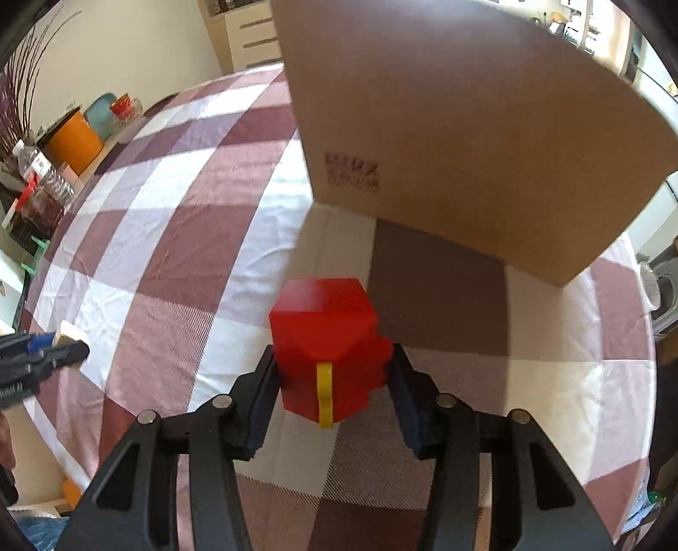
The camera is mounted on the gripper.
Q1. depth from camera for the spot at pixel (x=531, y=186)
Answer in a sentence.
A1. From where the picture was taken, the spot at pixel (x=531, y=186) is about 10.9 centimetres away.

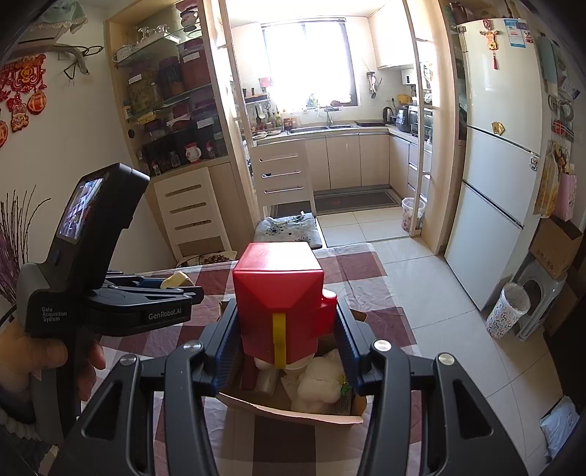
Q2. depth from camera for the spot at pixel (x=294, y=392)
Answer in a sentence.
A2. From where the picture was taken, the spot at pixel (x=294, y=392) is about 33.5 centimetres away.

